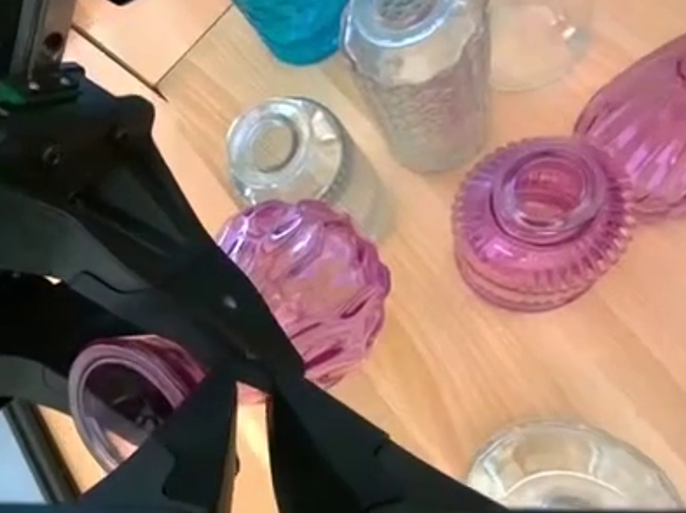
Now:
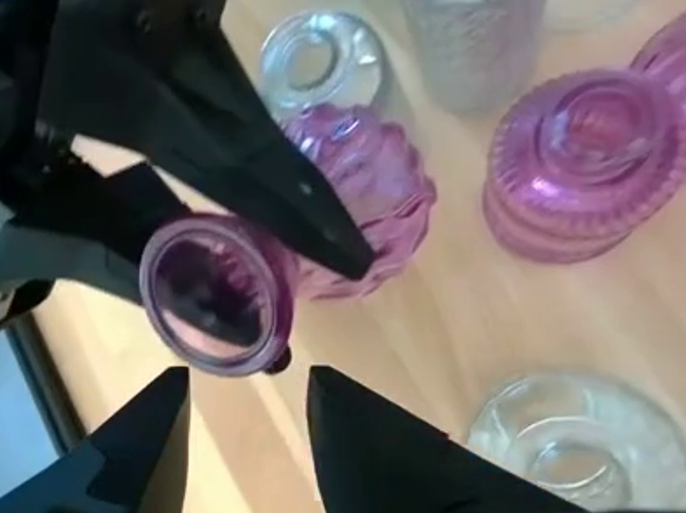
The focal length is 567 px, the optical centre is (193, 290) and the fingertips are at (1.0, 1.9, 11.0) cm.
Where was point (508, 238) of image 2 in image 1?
[482, 291]
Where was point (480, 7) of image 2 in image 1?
[427, 86]
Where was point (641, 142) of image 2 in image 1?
[586, 205]
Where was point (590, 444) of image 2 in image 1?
[580, 495]
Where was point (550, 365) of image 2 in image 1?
[537, 416]
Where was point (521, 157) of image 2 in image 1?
[480, 223]
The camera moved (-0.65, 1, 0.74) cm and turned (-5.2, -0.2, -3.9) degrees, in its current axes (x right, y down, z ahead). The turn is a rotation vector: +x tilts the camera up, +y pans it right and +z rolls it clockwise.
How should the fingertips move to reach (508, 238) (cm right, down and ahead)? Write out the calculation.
Same point in image 1: (482, 291)
Lens distortion: small
Without the rotation = (482, 291) rotated by (5.2, 0.2, 3.9) degrees = (486, 259)
Disparity in x = 486 - 508 = -22 px
Pixels from centre = 486 - 193 = 293 px
Depth = (focal length * move right - pixels from centre * move ahead) / disparity = (567 * (-0.65) - 293 * 0.74) / (-22) = (-368.55 - 216.82) / (-22) = -585.37 / (-22) = 26.6 cm
Right of the camera = (x - centre x) * depth / focal length = (508 - 193) * 26.6 / 567 = 14.8 cm
Down from the camera = (y - centre y) * depth / focal length = (238 - 290) * 26.6 / 567 = -2.4 cm
Offset = (right, down, depth) - fingertips = (14.8, -2.4, 26.6) - (1.0, 1.9, 11.0) = (13.8, -4.3, 15.6) cm
Between the fingers? no
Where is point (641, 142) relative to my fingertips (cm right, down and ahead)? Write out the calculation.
Same point in image 1: (586, 205)
Lens distortion: small
Without the rotation = (586, 205) rotated by (5.2, 0.2, 3.9) degrees = (602, 179)
Disparity in x = 602 - 641 = -39 px
Pixels from centre = 602 - 193 = 409 px
Depth = (focal length * move right - pixels from centre * move ahead) / disparity = (567 * (-0.65) - 409 * 0.74) / (-39) = (-368.55 - 302.66) / (-39) = -671.21 / (-39) = 17.2 cm
Right of the camera ~ 13.8 cm
Down from the camera ~ -4.6 cm
Offset = (right, down, depth) - fingertips = (13.8, -4.6, 17.2) - (1.0, 1.9, 11.0) = (12.8, -6.5, 6.2) cm
Between the fingers? no
